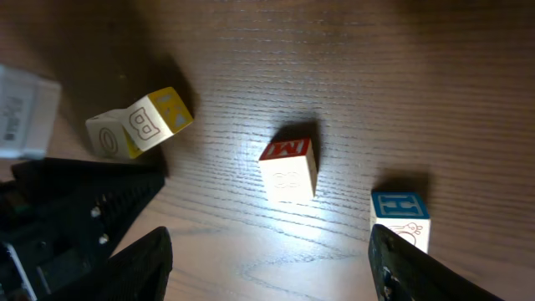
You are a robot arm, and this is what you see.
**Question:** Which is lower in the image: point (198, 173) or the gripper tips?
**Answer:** the gripper tips

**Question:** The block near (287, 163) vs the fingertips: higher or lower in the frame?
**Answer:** higher

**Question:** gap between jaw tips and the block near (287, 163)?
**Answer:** 0.074 metres

